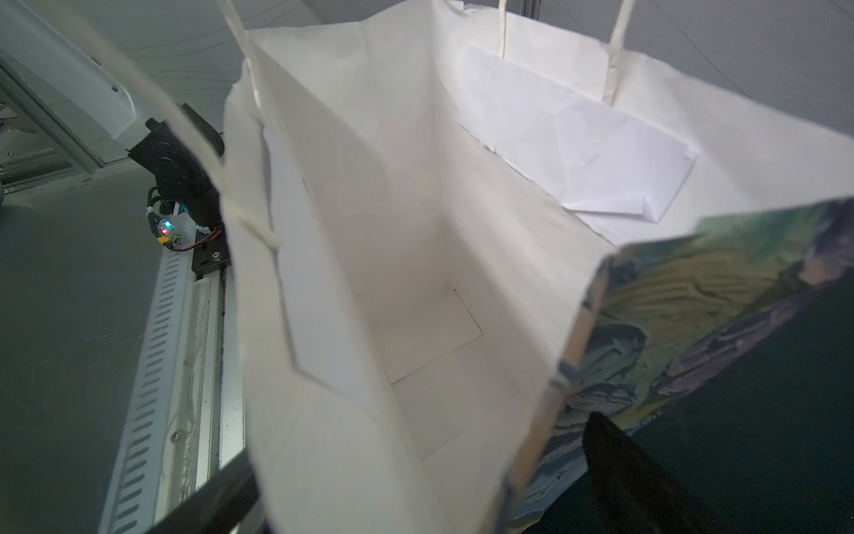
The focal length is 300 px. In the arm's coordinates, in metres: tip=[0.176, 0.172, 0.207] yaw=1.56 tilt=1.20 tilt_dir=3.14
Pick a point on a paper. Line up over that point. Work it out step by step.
Paper: at (609, 165)
Going straight down, the gripper lands at: (447, 506)
Error right in the picture ≈ 0.073 m
Error up in the picture ≈ 0.087 m
Picture right, in the arm's axes = (cos(yaw), sin(yaw)) = (cos(1.56), sin(1.56)) = (0.011, 1.000)
Picture up, in the arm's axes = (-sin(yaw), cos(yaw)) = (-1.000, 0.011)
Move = error right × picture right + error up × picture up = 0.073 × (0.011, 1.000) + 0.087 × (-1.000, 0.011) = (-0.086, 0.074) m
New position = tip + move = (0.176, 0.172) + (-0.086, 0.074) = (0.090, 0.246) m
Length of the move = √((-0.086)² + 0.074²) = 0.113 m
Lined up before the move (within 0.02 m)? 0.113 ≥ 0.02, so no
